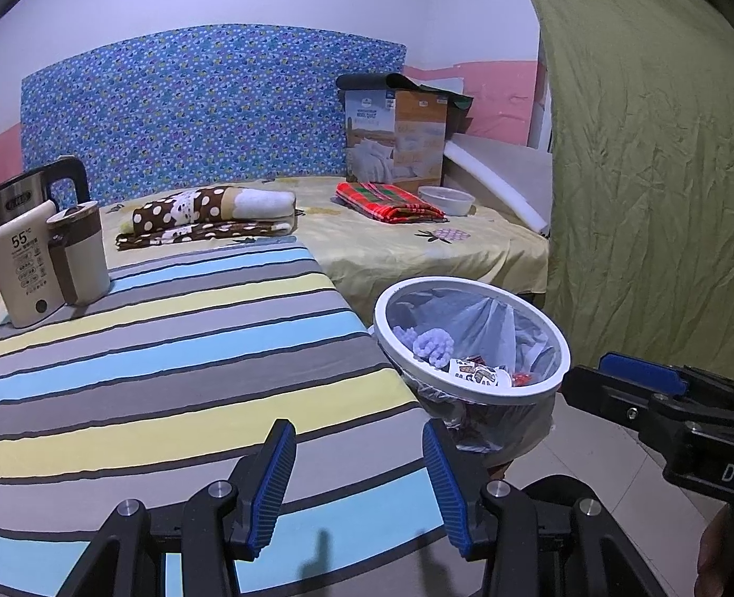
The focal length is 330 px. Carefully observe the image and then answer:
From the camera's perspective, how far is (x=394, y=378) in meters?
0.280

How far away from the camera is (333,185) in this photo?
1.437 m

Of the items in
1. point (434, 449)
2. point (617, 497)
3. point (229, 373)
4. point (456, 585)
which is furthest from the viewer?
point (617, 497)

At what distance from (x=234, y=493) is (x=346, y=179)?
1.645 meters

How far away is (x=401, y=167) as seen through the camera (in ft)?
4.282

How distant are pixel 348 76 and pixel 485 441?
1543 mm

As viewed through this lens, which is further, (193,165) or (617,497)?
(193,165)

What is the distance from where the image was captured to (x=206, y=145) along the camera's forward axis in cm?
123.5

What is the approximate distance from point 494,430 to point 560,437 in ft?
2.595

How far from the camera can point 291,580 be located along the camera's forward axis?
0.122 m

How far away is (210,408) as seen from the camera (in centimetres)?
22.5

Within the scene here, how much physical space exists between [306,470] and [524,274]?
958mm

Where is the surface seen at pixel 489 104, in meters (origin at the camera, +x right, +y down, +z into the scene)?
(0.551, -0.906, 1.219)

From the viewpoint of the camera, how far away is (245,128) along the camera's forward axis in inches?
50.64

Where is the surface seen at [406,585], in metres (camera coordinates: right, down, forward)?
(0.023, 0.155, 0.125)

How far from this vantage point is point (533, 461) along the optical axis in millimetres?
753

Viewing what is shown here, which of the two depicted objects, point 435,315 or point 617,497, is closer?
point 435,315
